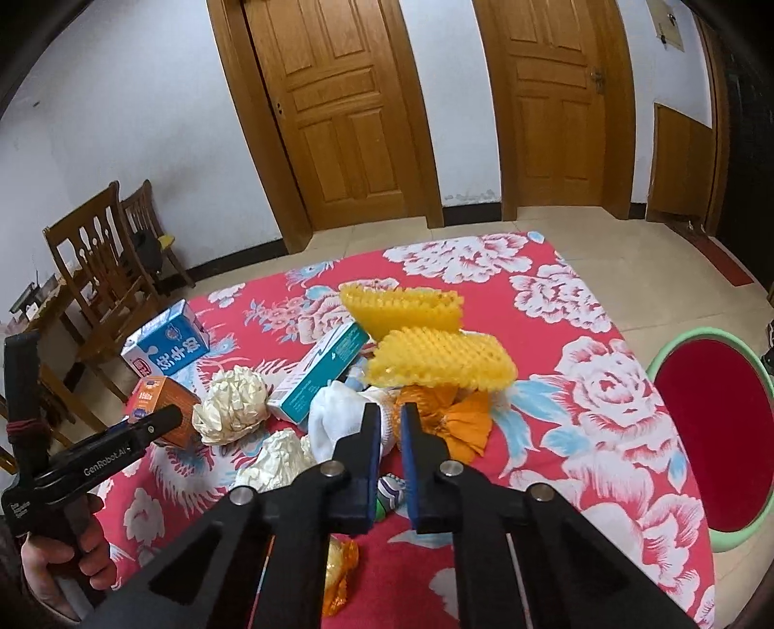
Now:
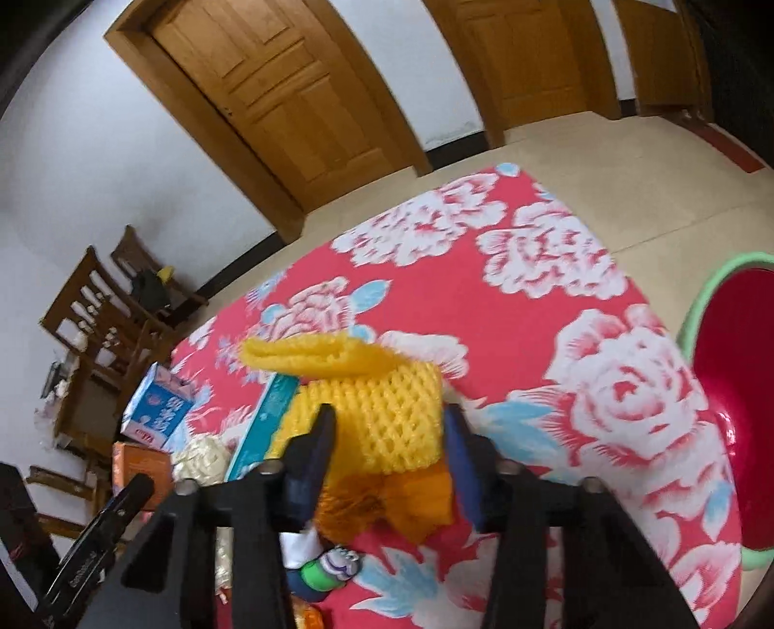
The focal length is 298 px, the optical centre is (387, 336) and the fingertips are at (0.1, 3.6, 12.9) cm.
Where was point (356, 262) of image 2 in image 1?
[408, 271]
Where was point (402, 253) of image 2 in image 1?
[449, 274]
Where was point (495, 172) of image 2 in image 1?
[526, 236]
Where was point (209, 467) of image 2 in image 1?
[252, 395]
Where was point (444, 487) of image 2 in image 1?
[486, 425]
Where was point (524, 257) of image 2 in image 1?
[543, 297]
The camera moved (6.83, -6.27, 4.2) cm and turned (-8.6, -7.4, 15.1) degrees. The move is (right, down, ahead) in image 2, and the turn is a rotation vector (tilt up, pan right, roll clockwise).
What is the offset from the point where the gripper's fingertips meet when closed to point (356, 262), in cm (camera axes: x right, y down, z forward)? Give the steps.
Match in image 1: (408, 271)
Lens distortion: small
Without the rotation = (408, 271) rotated by (8.6, 7.4, -15.1) degrees = (424, 213)
Parallax in x = 424 − 356 = 68 px
Pixels from centre = 424 − 387 = 37 px
Depth = (focal length × move right − pixels from centre × move ahead) ÷ parallax = (298 × 6.83 − 37 × 4.2) ÷ 68 = (2035.34 − 155.4) ÷ 68 = 1879.94 ÷ 68 = 27.6 cm
Right of the camera ≈ -3.0 cm
Down from the camera ≈ -7.1 cm
From the fingertips = (right, down, depth) − fingertips = (-3.0, -7.1, 27.6) − (0.1, 3.6, 12.9) = (-3.1, -10.7, 14.7) cm
Is that point where the fingertips would close? no
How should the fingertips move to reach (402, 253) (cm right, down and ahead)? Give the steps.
Match in image 1: (449, 274)
Lens distortion: small
Without the rotation = (449, 274) rotated by (8.6, 7.4, -15.1) degrees = (468, 202)
Parallax in x = 468 − 402 = 66 px
Pixels from centre = 468 − 387 = 81 px
Depth = (focal length × move right − pixels from centre × move ahead) ÷ parallax = (298 × 6.83 − 81 × 4.2) ÷ 66 = (2035.34 − 340.2) ÷ 66 = 1695.14 ÷ 66 = 25.7 cm
Right of the camera ≈ 1.3 cm
Down from the camera ≈ -7.4 cm
From the fingertips = (right, down, depth) − fingertips = (1.3, -7.4, 25.7) − (0.1, 3.6, 12.9) = (1.2, -11.0, 12.8) cm
Is that point where the fingertips would close? no
